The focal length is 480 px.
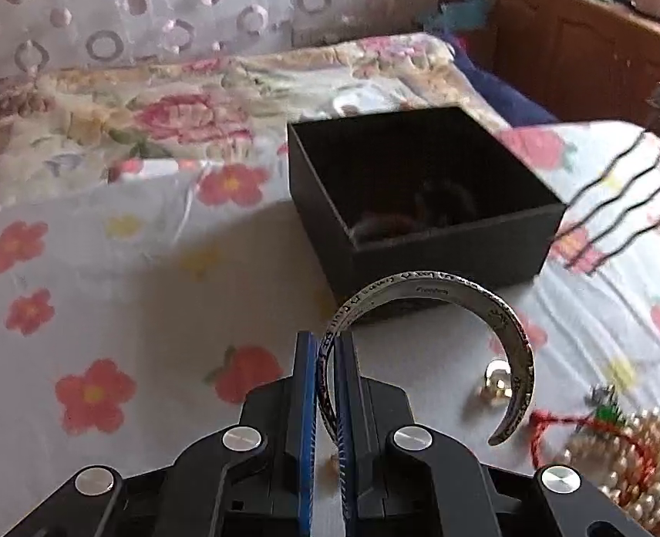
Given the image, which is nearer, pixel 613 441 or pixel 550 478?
pixel 550 478

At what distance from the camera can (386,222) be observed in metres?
0.288

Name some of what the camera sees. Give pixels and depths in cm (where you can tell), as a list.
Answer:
- black open box [425,196]: 30.9 cm
- silver open cuff bracelet [503,326]
- pearl strand [658,467]
- comb [634,187]: 35.4 cm
- strawberry-print sheet [140,305]: 25.5 cm
- red cord [546,420]

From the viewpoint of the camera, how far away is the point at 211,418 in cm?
20.7

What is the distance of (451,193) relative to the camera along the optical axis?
12.17 inches

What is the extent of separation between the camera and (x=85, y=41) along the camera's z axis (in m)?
1.616

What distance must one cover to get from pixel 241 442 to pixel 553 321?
0.222 meters

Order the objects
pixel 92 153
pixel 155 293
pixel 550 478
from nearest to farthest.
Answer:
pixel 550 478 < pixel 155 293 < pixel 92 153

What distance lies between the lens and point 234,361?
230 millimetres

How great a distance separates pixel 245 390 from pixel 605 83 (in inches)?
63.29

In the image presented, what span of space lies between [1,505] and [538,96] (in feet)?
6.316

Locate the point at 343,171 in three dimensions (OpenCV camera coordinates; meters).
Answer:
(0.009, -0.065, 0.315)

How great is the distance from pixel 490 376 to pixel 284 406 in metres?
0.155

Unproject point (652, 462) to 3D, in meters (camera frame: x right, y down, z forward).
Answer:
(0.149, 0.094, 0.171)

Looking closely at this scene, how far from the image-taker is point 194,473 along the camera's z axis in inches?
2.81

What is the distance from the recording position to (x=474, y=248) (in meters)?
0.231

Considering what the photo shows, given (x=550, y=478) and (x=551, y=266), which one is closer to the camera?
(x=550, y=478)

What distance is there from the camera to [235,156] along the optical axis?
2.834ft
